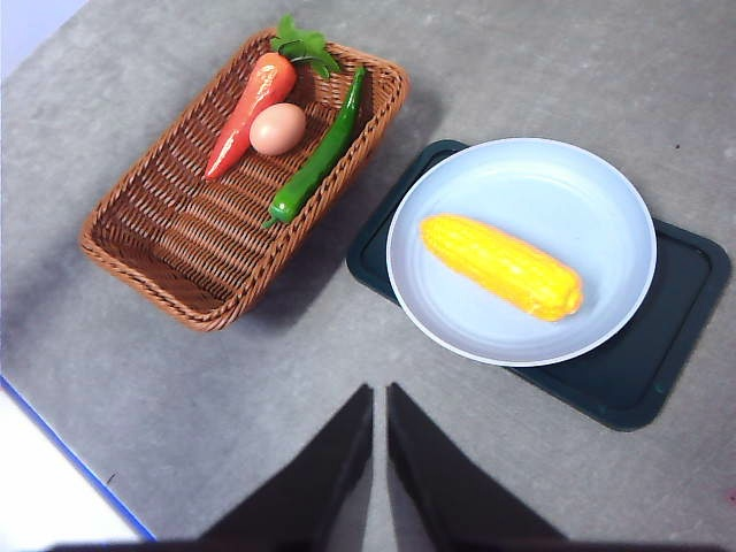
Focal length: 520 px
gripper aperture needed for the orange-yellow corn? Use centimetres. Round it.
4

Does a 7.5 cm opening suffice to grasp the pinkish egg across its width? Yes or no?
yes

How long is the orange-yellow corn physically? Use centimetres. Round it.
14

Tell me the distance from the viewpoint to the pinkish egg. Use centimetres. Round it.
49

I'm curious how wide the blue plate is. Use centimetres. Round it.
20

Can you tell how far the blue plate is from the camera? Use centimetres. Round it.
44

